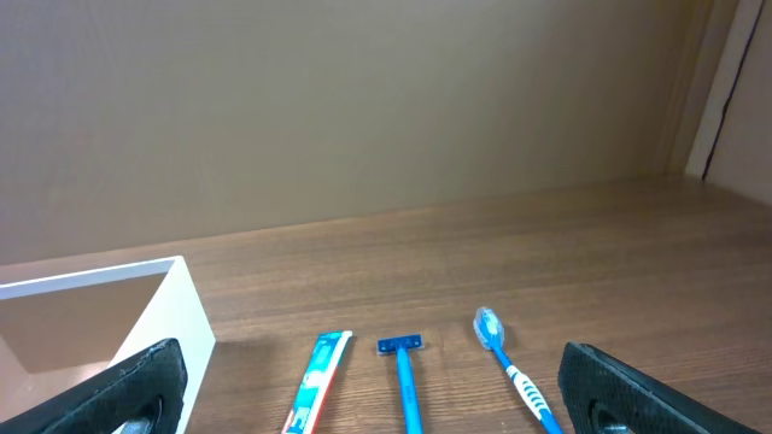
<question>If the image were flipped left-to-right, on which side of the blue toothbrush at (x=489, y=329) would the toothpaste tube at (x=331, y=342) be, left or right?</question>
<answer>Right.</answer>
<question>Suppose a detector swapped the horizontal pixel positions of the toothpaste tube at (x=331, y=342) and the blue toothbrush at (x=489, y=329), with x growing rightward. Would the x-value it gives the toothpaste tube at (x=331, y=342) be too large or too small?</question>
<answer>Too large.</answer>
